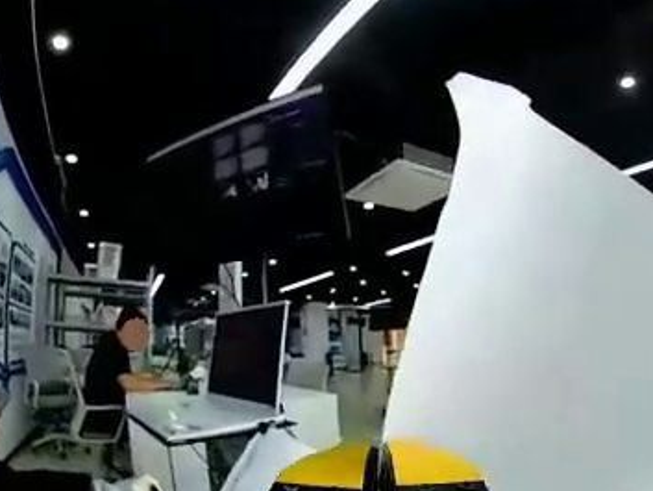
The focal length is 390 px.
Which one is closer to the lens, point column 357, row 319 or point column 439, row 195, in this image? Point column 439, row 195.
If I'm looking through this camera, how far away is point column 402, row 23? 2.22m.
i need the depth for point column 324, row 284 6.07m.
How far is point column 370, row 291 from where the picture was taken? 5.87m.
